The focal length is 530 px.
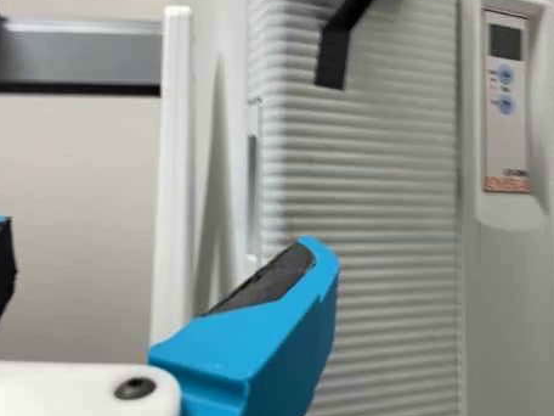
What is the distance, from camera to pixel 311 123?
0.294m

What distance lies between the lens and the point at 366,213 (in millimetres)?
304

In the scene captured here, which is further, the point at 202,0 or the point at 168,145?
the point at 202,0

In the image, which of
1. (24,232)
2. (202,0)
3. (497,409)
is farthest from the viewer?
(24,232)

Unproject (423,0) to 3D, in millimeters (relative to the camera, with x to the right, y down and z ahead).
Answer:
(90, -128, 322)

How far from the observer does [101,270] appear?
102.9 cm

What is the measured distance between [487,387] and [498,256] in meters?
0.081

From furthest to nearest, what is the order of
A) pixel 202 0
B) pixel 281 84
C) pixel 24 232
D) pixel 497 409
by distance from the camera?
pixel 24 232 → pixel 202 0 → pixel 497 409 → pixel 281 84

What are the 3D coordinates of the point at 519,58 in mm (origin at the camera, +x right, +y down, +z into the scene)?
(164, -101, 350)

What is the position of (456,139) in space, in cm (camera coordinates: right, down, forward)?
(11.3, -4.3, 32.8)

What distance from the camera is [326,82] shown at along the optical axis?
297mm

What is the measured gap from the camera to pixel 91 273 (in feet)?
3.371

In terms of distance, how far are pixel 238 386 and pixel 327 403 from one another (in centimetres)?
24.3

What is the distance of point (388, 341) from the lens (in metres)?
0.306

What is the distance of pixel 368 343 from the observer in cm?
30.2

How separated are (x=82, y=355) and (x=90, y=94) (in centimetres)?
79.1

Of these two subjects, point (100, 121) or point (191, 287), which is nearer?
point (191, 287)

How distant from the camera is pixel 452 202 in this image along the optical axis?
12.77 inches

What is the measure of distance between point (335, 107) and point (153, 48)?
13.9 cm

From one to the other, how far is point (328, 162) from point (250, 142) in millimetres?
50

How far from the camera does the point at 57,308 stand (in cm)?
102.2

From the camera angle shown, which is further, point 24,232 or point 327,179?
point 24,232

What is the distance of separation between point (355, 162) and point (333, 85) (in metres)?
0.045
